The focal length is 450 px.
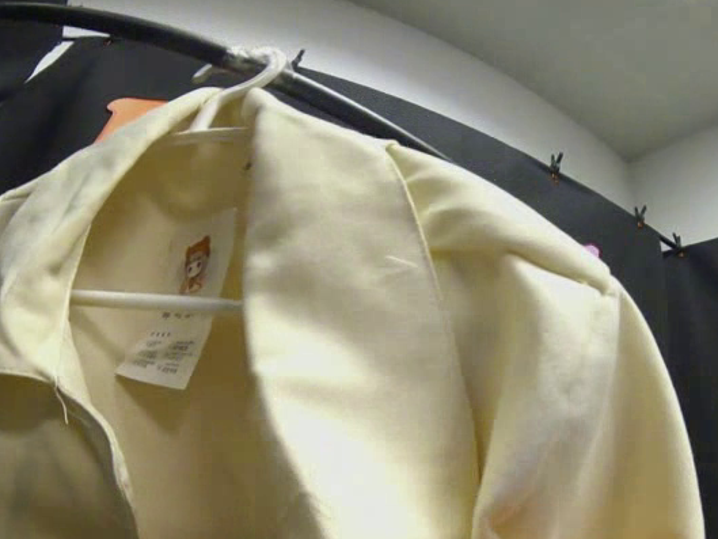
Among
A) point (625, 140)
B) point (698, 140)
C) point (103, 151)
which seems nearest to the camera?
point (103, 151)

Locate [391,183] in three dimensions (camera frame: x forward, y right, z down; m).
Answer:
(0.144, 0.010, -0.033)

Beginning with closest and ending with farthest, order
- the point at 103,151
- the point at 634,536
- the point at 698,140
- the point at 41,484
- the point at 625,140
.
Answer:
the point at 634,536 → the point at 41,484 → the point at 103,151 → the point at 698,140 → the point at 625,140

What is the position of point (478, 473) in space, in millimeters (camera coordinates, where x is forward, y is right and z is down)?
(99, 32, 60)

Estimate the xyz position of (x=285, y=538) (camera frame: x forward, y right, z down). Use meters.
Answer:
(0.086, -0.019, 0.073)

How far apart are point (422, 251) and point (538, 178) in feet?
3.924

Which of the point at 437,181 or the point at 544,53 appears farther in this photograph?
the point at 544,53

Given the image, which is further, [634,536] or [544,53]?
[544,53]

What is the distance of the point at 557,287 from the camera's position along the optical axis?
0.370 feet

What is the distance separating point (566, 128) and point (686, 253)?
1.348 metres

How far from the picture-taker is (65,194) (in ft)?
0.549

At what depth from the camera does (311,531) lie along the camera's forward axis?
83mm

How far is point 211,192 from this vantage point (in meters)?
0.210

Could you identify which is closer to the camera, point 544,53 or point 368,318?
point 368,318

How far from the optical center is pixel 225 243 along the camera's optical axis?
7.64 inches

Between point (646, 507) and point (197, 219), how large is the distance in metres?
0.234

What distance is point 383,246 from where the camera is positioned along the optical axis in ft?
0.436

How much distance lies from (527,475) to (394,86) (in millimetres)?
2073

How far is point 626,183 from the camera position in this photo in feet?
7.891

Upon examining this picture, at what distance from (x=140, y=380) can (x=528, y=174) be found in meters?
1.211

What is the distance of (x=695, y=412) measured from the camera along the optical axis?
0.951 m

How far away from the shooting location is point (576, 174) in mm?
2183

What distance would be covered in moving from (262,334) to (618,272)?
1317 millimetres
